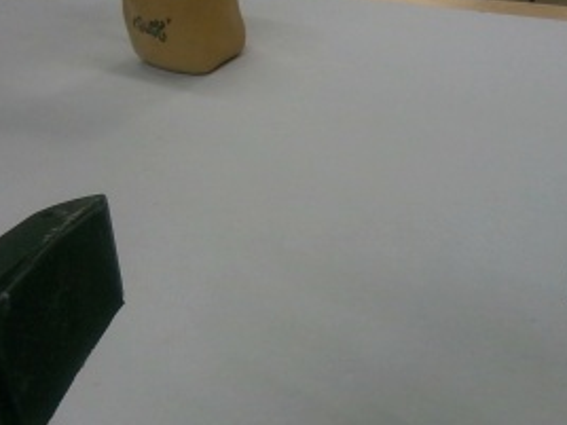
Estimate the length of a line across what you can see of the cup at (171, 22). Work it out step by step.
Physical span ≈ 8.0 cm
Opposite edges: (125, 22), (242, 22)
Apparent span = 242 − 125 = 117 px
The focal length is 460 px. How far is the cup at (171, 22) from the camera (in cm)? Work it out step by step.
Distance = focal length × physical span / apparent span = 460 × 8.0 / 117 = 31.5 cm
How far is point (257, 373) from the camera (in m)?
0.15
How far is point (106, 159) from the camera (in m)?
0.25
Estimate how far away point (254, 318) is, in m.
0.17
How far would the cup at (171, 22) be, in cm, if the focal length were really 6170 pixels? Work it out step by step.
Distance = focal length × physical span / apparent span = 6170 × 8.0 / 117 = 421.9 cm
